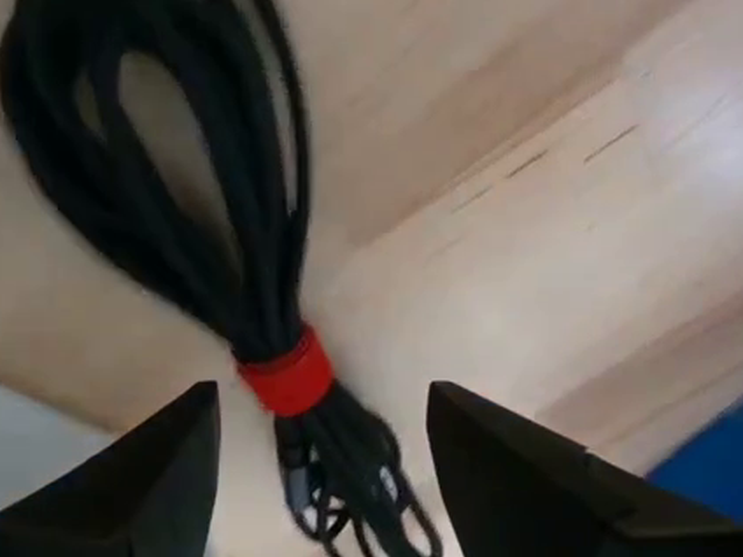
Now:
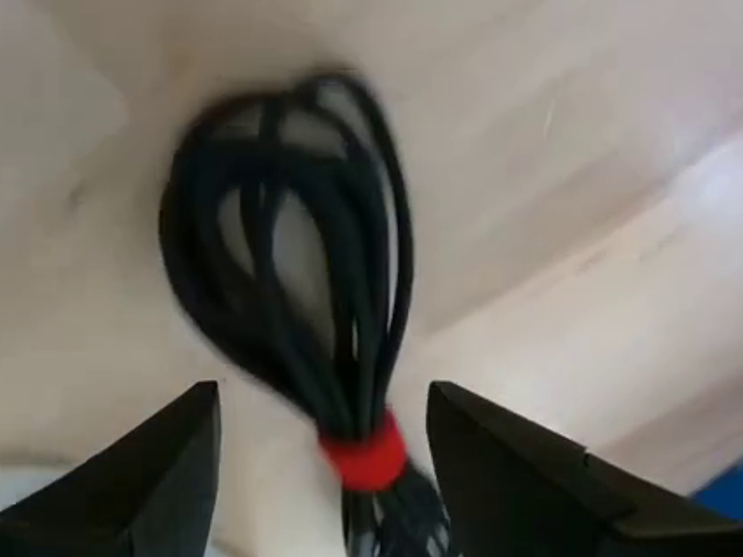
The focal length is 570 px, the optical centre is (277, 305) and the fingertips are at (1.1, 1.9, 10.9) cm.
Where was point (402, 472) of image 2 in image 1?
[322, 394]
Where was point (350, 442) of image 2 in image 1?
[266, 363]
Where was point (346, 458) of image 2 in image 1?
[263, 381]
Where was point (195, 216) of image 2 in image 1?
[40, 91]
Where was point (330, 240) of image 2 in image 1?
[196, 100]
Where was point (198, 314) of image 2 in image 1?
[67, 207]
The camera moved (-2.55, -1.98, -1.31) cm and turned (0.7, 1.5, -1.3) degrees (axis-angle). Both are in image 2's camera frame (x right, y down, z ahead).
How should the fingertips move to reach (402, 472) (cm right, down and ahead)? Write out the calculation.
In image 1: (322, 394)
Lens distortion: small
Corrected for the turn = (322, 394) rotated by (-0.7, -1.5, 1.3) degrees = (305, 402)
Parallax in x = 305 - 402 = -97 px
Pixels from centre = 305 - 277 = 28 px
Depth = (focal length * move right - pixels from centre * move ahead) / parallax = (570 * (-2.55) - 28 * (-1.31)) / (-97) = (-1453.5 - (-36.68)) / (-97) = -1416.82 / (-97) = 14.6 cm
Right of the camera = (x - centre x) * depth / focal length = (402 - 277) * 14.6 / 570 = 3.2 cm
Down from the camera = (y - centre y) * depth / focal length = (472 - 305) * 14.6 / 570 = 4.3 cm
Offset = (right, down, depth) - fingertips = (3.2, 4.3, 14.6) - (1.1, 1.9, 10.9) = (2.1, 2.4, 3.7) cm
Between the fingers? no
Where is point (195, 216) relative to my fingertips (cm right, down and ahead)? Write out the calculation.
In image 1: (40, 91)
Lens distortion: small
Corrected for the turn = (40, 91) rotated by (-0.7, -1.5, 1.3) degrees = (28, 91)
Parallax in x = 28 - 195 = -167 px
Pixels from centre = 28 - 277 = -249 px
Depth = (focal length * move right - pixels from centre * move ahead) / parallax = (570 * (-2.55) - (-249) * (-1.31)) / (-167) = (-1453.5 - 326.19) / (-167) = -1779.69 / (-167) = 10.7 cm
Right of the camera = (x - centre x) * depth / focal length = (195 - 277) * 10.7 / 570 = -1.5 cm
Down from the camera = (y - centre y) * depth / focal length = (216 - 305) * 10.7 / 570 = -1.7 cm
Offset = (right, down, depth) - fingertips = (-1.5, -1.7, 10.7) - (1.1, 1.9, 10.9) = (-2.6, -3.6, -0.2) cm
Between the fingers? no
